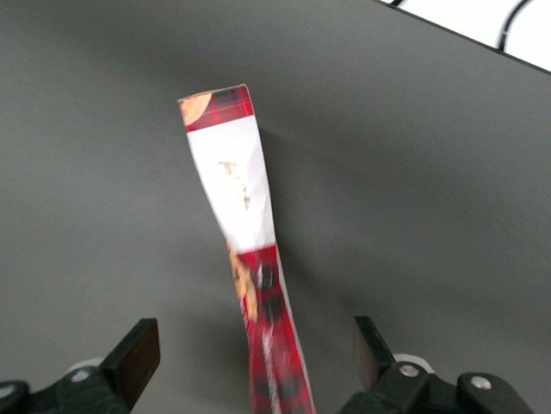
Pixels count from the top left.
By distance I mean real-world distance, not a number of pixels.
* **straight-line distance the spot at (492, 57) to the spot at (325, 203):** 178 millimeters
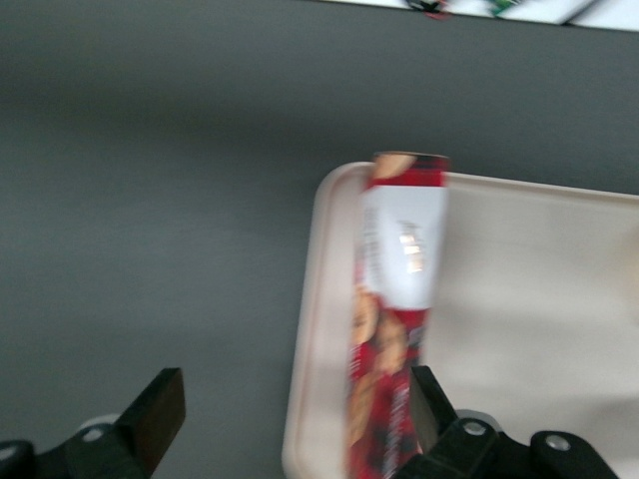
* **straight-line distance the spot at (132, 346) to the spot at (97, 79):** 227 millimeters
